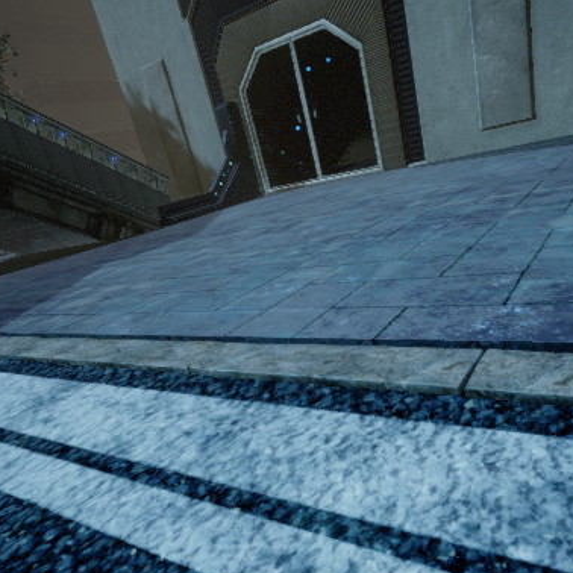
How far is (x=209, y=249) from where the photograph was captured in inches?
222

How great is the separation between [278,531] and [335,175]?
11.6 metres

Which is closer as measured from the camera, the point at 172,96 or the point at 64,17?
the point at 172,96

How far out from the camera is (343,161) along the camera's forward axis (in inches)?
472

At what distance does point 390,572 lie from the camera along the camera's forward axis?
86 cm

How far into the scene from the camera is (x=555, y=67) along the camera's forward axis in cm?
884

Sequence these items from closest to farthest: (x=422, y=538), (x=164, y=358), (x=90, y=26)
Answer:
(x=422, y=538) < (x=164, y=358) < (x=90, y=26)

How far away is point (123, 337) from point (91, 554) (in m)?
1.87

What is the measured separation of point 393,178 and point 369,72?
3.16 m

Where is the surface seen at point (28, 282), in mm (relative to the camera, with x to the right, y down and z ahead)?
(-3375, 10, 6776)

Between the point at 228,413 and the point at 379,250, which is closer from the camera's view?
the point at 228,413

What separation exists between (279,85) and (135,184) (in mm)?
4298

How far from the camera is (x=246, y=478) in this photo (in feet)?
4.23

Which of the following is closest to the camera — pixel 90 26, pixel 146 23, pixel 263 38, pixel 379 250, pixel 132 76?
pixel 379 250

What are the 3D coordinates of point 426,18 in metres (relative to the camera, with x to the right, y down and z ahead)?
(2.75, -5.05, 9.90)

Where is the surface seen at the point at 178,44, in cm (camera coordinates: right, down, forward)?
(-268, -604, 1363)

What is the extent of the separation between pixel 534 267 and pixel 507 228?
0.99m

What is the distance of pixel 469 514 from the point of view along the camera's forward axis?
3.11 feet

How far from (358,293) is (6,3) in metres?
33.8

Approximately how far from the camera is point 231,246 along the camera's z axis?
5.47m

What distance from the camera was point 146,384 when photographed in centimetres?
227

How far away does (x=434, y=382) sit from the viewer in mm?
1487

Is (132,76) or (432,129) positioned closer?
(432,129)
